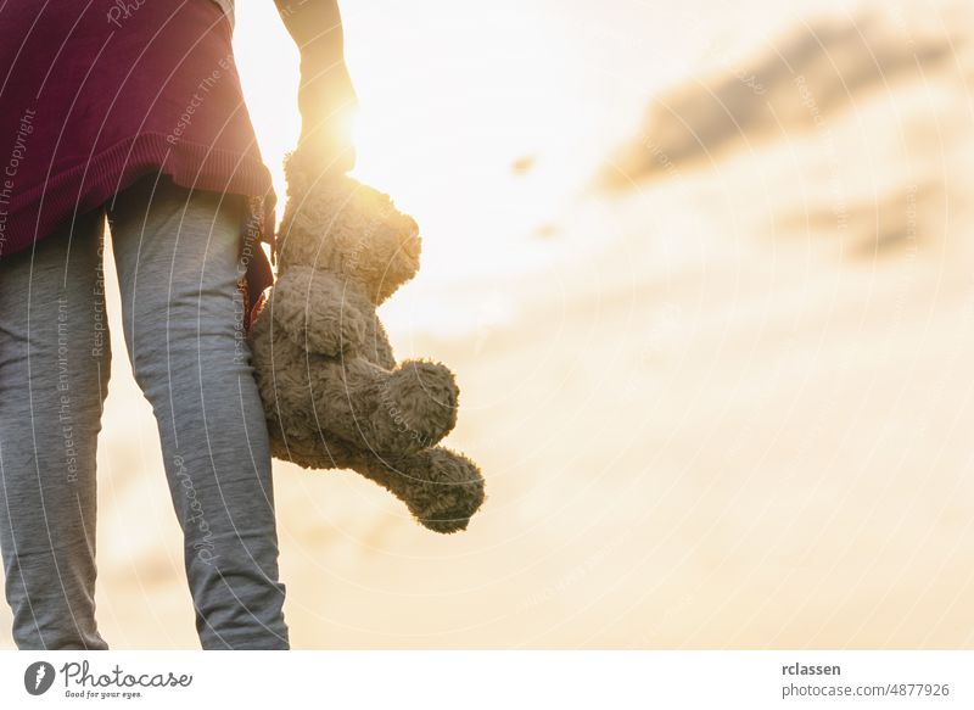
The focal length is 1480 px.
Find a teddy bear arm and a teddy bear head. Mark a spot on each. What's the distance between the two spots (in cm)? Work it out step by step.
Teddy bear arm: at (320, 311), depth ~ 116.7 cm
Teddy bear head: at (346, 230), depth ~ 121.3 cm
Difference in the image plane ~ 6.9 cm
Depth difference = 121.3 - 116.7 = 4.6 cm
Total distance = sqrt(difference in the image plane**2 + depth difference**2) = sqrt(6.9**2 + 4.6**2) = 8.3 cm
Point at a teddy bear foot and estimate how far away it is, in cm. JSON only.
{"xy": [431, 486], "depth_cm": 117.8}
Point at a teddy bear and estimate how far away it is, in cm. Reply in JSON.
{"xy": [354, 353], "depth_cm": 117.9}
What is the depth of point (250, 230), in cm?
120.1
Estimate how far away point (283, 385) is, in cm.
116.1
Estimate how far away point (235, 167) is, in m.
1.145
